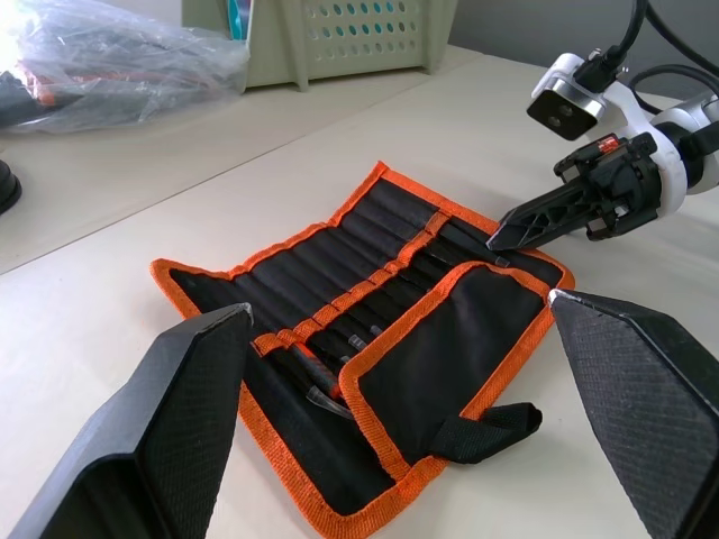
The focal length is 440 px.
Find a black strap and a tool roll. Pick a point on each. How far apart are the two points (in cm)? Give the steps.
Black strap: at (463, 440), depth ≈ 19.7 cm
Tool roll: at (396, 326), depth ≈ 24.6 cm
Gap across the image ≈ 5.2 cm
Depth gap = 24.6 - 19.7 = 4.9 cm
Total distance = √(gap across the image² + depth gap²) = √(5.2² + 4.9²) = 7.1 cm
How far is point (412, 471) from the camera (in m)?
0.190
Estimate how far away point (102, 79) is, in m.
0.413
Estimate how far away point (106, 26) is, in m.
0.427
